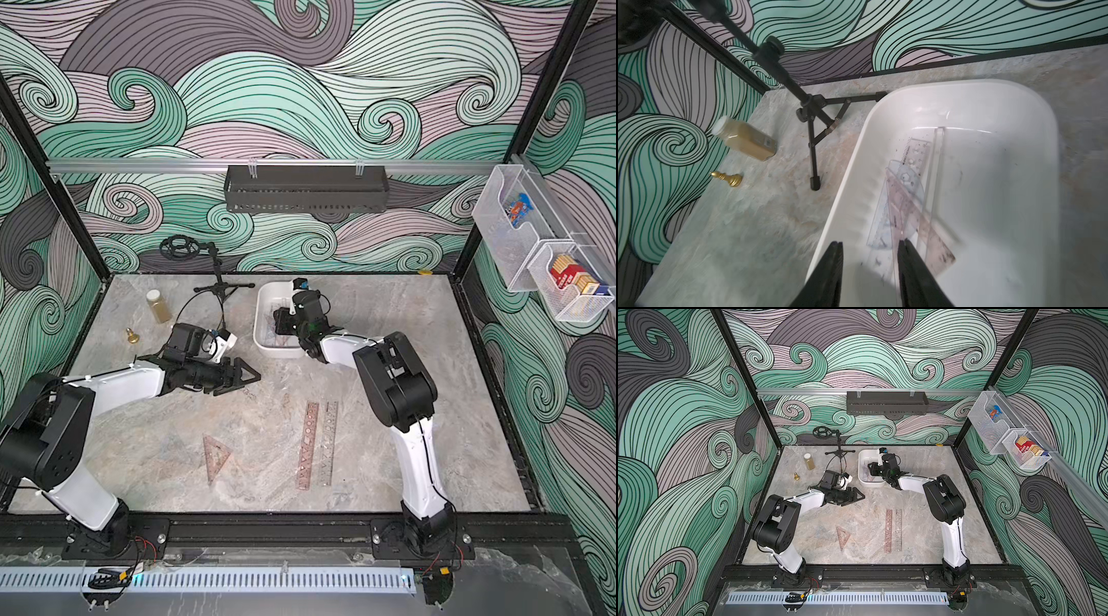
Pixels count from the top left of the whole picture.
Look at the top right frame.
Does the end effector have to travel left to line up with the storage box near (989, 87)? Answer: No.
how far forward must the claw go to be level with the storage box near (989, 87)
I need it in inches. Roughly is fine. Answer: 5 in more.
